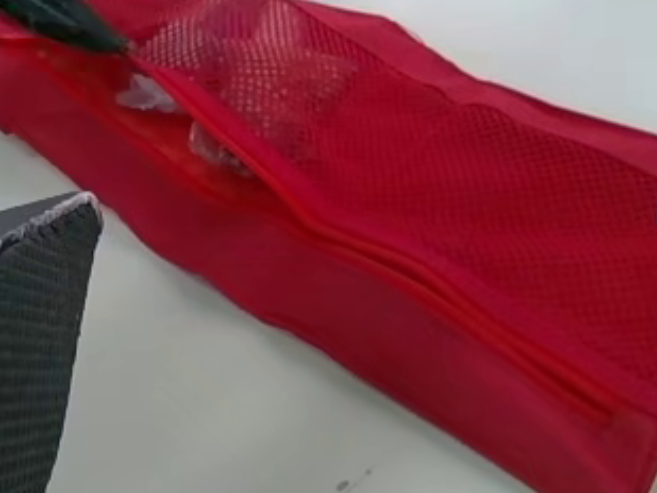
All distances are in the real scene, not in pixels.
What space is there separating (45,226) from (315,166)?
0.850ft

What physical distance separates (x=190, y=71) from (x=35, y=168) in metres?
0.081

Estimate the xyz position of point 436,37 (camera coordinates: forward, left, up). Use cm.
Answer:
(42.6, -5.6, 10.9)

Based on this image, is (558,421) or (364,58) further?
(364,58)

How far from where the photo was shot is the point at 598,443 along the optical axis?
258 mm

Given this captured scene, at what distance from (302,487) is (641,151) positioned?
8.00 inches

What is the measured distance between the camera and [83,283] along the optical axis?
9.9cm

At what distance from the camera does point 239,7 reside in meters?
0.405

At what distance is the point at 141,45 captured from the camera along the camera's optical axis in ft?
1.256

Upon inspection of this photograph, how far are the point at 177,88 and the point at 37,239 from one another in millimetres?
284

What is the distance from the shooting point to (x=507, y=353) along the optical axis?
10.91 inches

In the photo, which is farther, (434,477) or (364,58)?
(364,58)

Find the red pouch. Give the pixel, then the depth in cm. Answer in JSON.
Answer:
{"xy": [417, 162], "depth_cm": 34.1}

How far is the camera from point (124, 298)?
0.997ft

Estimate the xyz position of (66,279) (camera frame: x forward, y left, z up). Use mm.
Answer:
(91, 29, -4)

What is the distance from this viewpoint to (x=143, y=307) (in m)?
0.302

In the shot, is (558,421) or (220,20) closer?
(558,421)

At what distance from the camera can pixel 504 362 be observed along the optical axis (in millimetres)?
275
